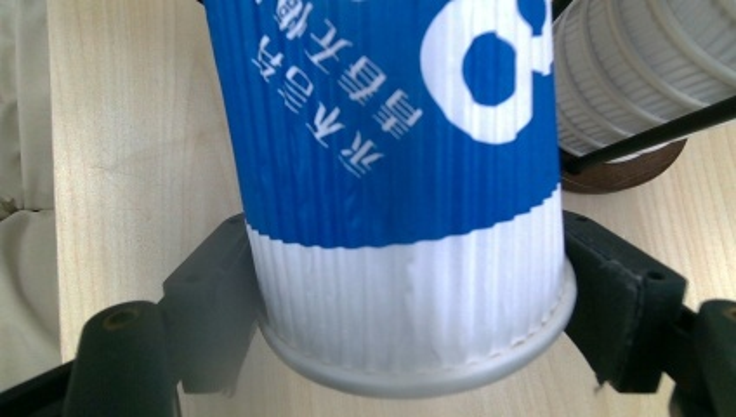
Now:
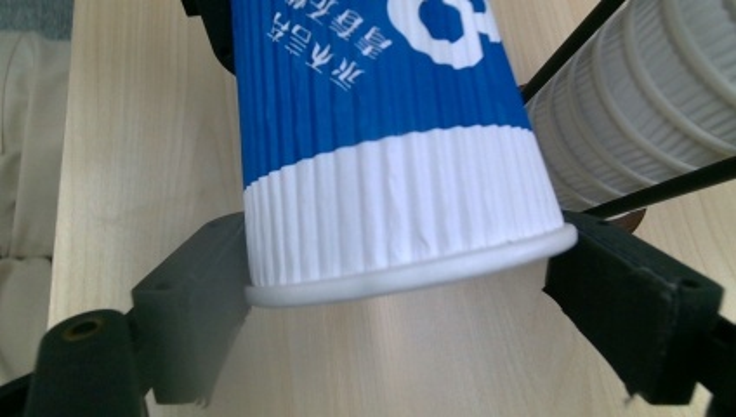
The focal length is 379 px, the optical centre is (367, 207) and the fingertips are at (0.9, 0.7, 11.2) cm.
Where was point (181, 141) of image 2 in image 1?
[174, 80]
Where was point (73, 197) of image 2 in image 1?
[67, 147]
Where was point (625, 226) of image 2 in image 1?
[659, 161]
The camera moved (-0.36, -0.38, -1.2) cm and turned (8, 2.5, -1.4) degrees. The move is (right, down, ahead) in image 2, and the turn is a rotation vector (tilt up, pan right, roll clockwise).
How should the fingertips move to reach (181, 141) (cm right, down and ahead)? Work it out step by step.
In image 1: (174, 80)
Lens distortion: small
Corrected for the turn = (174, 80) rotated by (-8, -2.5, 1.4) degrees = (163, 130)
Parallax in x = 163 - 181 = -18 px
Pixels from centre = 163 - 367 = -204 px
Depth = (focal length * move right - pixels from centre * move ahead) / parallax = (379 * (-0.36) - (-204) * (-1.2)) / (-18) = (-136.44 - 244.8) / (-18) = -381.24 / (-18) = 21.2 cm
Right of the camera = (x - centre x) * depth / focal length = (181 - 367) * 21.2 / 379 = -10.4 cm
Down from the camera = (y - centre y) * depth / focal length = (141 - 207) * 21.2 / 379 = -3.7 cm
From the fingertips = (right, down, depth) - fingertips = (-10.4, -3.7, 21.2) - (0.9, 0.7, 11.2) = (-11.3, -4.4, 10.0) cm
Between the fingers? no
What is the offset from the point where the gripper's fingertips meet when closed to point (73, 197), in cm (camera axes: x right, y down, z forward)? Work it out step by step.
In image 1: (67, 147)
Lens distortion: small
Corrected for the turn = (67, 147) rotated by (-8, -2.5, 1.4) degrees = (45, 192)
Parallax in x = 45 - 73 = -28 px
Pixels from centre = 45 - 367 = -322 px
Depth = (focal length * move right - pixels from centre * move ahead) / parallax = (379 * (-0.36) - (-322) * (-1.2)) / (-28) = (-136.44 - 386.4) / (-28) = -522.84 / (-28) = 18.7 cm
Right of the camera ~ -14.7 cm
Down from the camera ~ -0.5 cm
From the fingertips = (right, down, depth) - fingertips = (-14.7, -0.5, 18.7) - (0.9, 0.7, 11.2) = (-15.6, -1.2, 7.5) cm
Between the fingers? no
